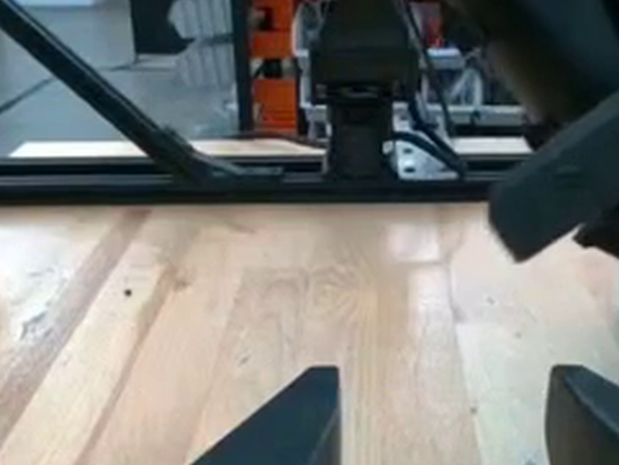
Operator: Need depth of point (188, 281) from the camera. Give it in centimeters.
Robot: 58.4 centimeters.
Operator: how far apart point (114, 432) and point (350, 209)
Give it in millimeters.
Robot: 327 millimeters.
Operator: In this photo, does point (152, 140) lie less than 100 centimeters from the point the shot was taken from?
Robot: Yes.
